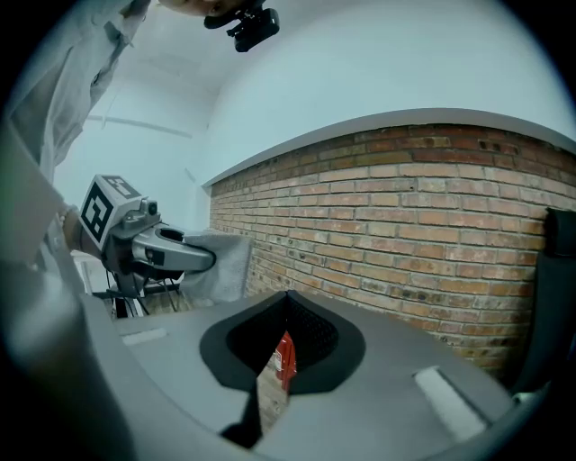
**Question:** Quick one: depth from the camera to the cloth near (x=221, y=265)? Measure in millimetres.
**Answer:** Approx. 172 mm

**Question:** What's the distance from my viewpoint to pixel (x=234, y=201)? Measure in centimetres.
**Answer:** Approx. 123.0 cm

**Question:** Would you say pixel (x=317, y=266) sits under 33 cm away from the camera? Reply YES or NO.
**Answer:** NO

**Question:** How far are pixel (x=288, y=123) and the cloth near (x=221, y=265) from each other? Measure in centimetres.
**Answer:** Approx. 72.1 cm

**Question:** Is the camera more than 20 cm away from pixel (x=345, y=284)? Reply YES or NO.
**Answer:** YES

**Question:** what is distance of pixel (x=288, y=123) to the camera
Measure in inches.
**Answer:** Approx. 23.5 in

